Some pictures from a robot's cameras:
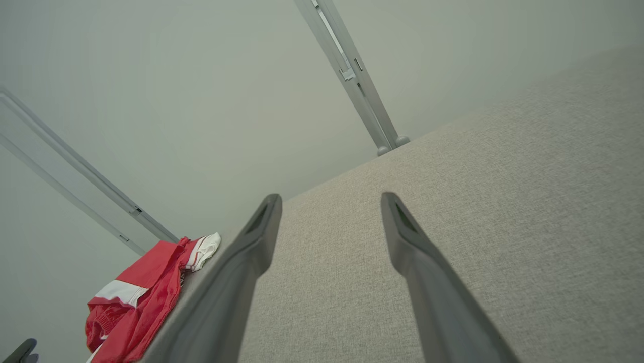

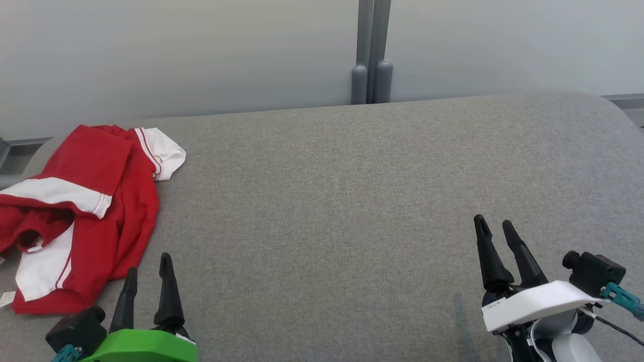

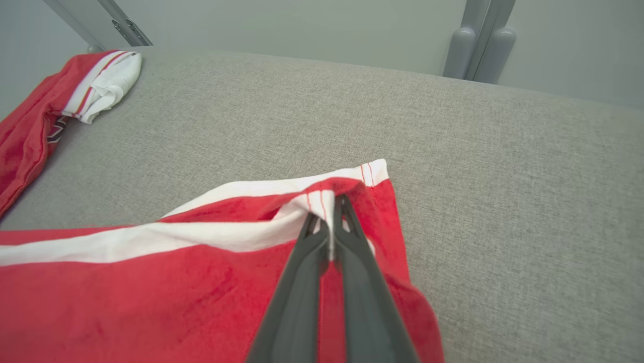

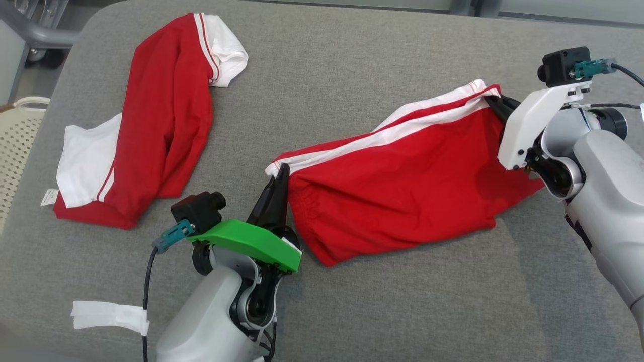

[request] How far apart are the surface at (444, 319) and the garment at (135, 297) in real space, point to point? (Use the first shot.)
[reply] 57.0 centimeters
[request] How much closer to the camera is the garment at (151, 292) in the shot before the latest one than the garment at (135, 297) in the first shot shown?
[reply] 29.8 centimeters
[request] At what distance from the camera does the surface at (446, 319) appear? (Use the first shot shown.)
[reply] 6.0 centimeters
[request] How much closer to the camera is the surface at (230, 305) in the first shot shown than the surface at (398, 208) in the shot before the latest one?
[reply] 10.5 centimeters
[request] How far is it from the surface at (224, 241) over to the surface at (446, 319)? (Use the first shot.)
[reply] 57.8 centimeters
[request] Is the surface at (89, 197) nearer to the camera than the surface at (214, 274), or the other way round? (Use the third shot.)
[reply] The surface at (214, 274)
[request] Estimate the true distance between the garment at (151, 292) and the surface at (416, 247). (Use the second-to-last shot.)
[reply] 16.7 centimeters
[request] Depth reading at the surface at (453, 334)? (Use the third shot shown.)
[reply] 12.9 centimeters
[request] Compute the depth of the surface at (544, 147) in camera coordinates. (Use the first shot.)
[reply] 26.4 centimeters
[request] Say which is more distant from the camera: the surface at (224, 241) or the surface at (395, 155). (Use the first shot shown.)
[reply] The surface at (224, 241)
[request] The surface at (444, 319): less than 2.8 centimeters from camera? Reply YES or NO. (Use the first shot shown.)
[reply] NO
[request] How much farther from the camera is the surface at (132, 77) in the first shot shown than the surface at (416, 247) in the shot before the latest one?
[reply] 59.1 centimeters
